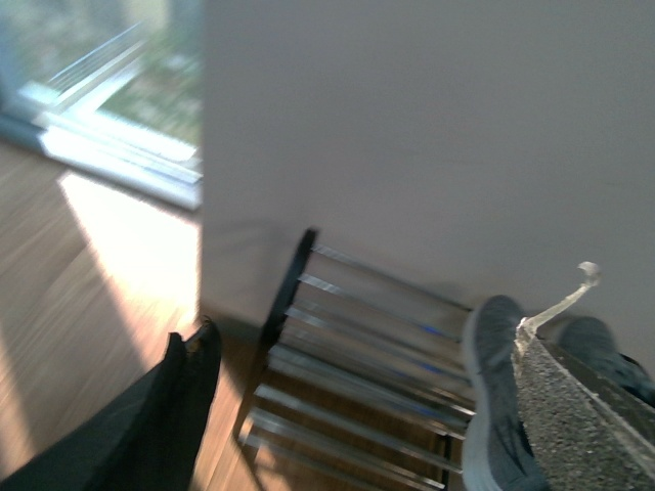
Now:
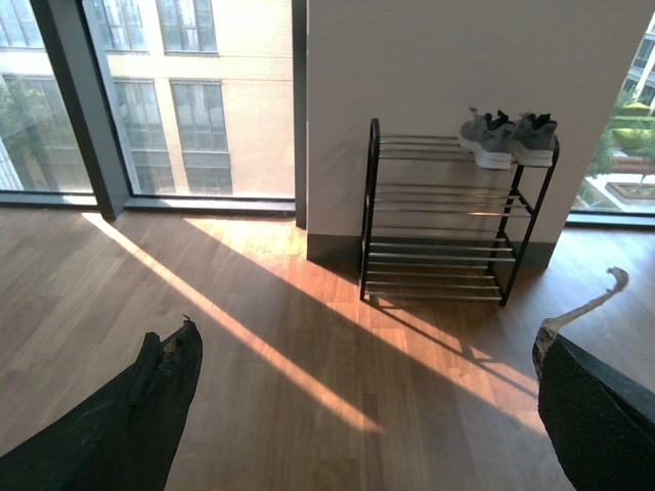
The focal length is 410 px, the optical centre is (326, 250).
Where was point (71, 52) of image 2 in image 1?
out of view
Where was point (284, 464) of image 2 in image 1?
hidden
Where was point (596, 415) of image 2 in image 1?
on the gripper
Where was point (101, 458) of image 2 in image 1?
on the gripper
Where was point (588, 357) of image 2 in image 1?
on the gripper
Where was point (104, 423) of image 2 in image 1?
on the gripper
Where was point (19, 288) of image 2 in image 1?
out of view
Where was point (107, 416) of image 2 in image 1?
on the gripper
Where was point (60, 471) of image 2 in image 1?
on the gripper
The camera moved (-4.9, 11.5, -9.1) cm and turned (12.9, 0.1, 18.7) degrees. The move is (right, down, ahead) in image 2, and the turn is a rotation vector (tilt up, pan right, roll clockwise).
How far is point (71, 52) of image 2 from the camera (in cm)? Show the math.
Same point in image 1: out of view, so can't triangulate
Estimated depth ≈ 132.6 cm
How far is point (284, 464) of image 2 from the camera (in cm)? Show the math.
Same point in image 1: hidden, so can't triangulate
Estimated depth ≈ 79.7 cm
